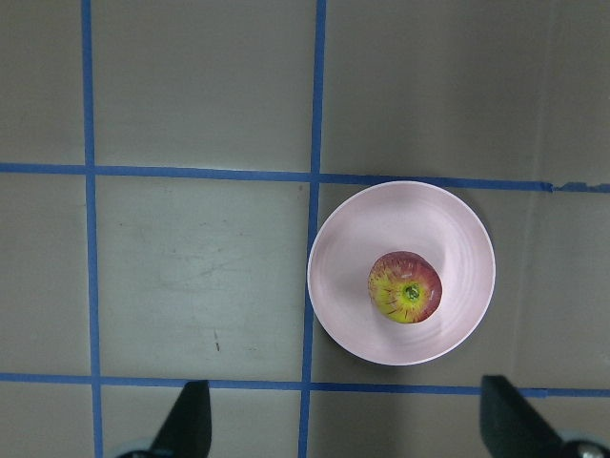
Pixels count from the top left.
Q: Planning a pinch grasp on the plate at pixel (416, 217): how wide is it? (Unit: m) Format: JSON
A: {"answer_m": 0.200}
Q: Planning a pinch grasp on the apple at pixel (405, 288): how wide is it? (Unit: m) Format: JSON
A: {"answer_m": 0.073}
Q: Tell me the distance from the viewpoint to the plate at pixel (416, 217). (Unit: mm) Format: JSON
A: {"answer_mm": 481}
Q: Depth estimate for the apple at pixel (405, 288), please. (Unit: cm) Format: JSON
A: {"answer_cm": 42.0}
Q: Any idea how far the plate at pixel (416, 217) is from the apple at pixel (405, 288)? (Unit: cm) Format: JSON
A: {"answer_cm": 9.6}
